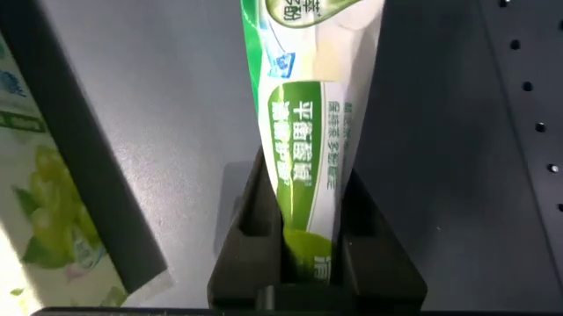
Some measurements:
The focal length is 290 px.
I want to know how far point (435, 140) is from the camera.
Roughly 0.177 metres from the viewpoint.

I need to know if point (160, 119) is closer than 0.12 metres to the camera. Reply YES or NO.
NO

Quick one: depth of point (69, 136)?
Roughly 0.141 metres.

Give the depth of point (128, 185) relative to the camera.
The depth is 0.144 metres.

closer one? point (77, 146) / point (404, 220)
Point (77, 146) is nearer.

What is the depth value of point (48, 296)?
Roughly 0.094 metres from the viewpoint.

